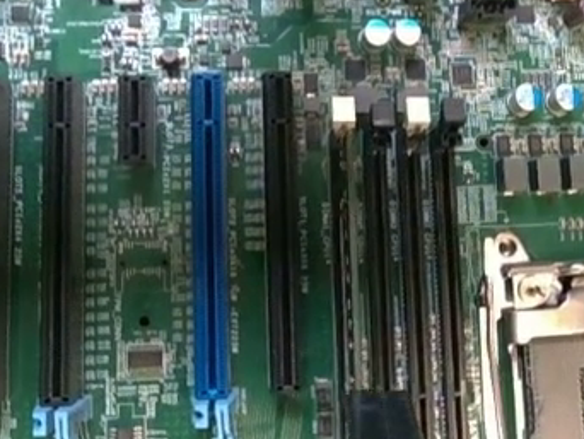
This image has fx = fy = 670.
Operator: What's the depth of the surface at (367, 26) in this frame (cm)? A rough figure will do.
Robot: 19 cm
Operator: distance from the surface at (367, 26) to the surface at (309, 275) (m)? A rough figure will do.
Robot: 0.08 m
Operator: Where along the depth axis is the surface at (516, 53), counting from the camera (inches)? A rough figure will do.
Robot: 8 in
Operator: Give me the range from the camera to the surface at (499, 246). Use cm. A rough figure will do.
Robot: 20 cm
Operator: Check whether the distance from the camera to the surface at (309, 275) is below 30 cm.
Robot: yes
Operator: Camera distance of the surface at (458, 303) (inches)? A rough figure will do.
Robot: 8 in
